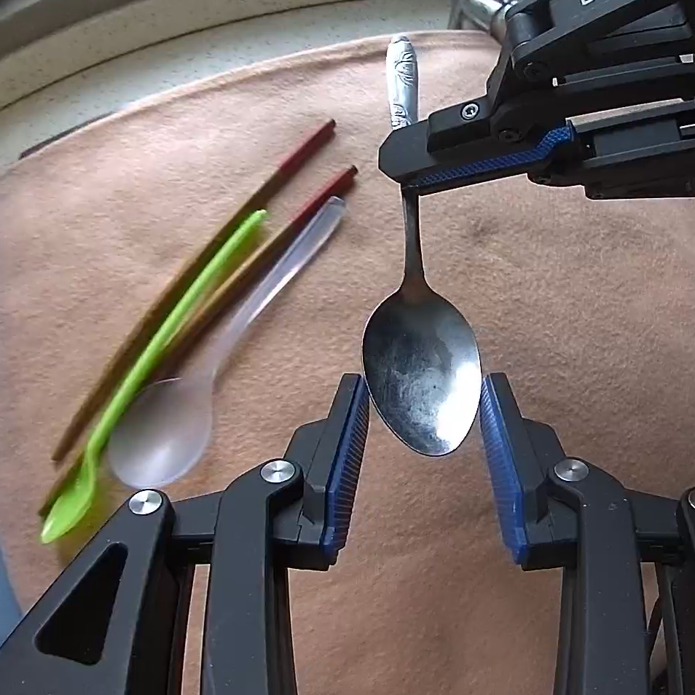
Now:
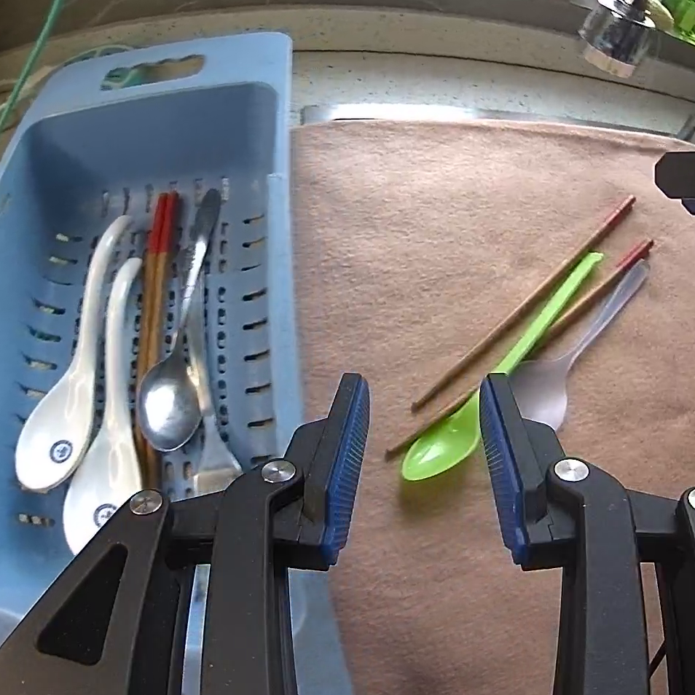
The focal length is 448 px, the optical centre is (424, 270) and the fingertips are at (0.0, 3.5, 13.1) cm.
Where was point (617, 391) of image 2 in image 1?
[290, 394]
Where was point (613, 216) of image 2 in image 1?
[295, 152]
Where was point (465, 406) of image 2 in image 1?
[83, 451]
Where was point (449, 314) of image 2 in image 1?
[81, 346]
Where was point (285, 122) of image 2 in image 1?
out of view
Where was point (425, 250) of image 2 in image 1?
[62, 280]
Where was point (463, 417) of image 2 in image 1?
[85, 465]
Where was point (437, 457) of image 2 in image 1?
[59, 514]
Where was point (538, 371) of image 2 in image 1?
[179, 390]
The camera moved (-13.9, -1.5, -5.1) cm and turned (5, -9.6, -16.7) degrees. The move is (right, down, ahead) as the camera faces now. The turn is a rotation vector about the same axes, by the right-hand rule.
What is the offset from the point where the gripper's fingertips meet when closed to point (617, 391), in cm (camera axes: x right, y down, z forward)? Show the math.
In image 1: (290, 394)
Lens distortion: too large to triangulate
Estimated depth ≈ 21.5 cm
Right of the camera ≈ 10.2 cm
Down from the camera ≈ 6.4 cm
From the fingertips = (right, down, depth) - fingertips = (10.2, 6.4, 21.5) - (0.0, 3.5, 13.1) = (10.2, 2.9, 8.4) cm
Would the fingertips close on that exact spot? no
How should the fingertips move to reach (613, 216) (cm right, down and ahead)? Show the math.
In image 1: (295, 152)
Lens distortion: too large to triangulate
Estimated depth ≈ 27.8 cm
Right of the camera ≈ 12.6 cm
Down from the camera ≈ -3.7 cm
From the fingertips = (right, down, depth) - fingertips = (12.6, -3.7, 27.8) - (0.0, 3.5, 13.1) = (12.6, -7.2, 14.7) cm
Would the fingertips close on that exact spot? no
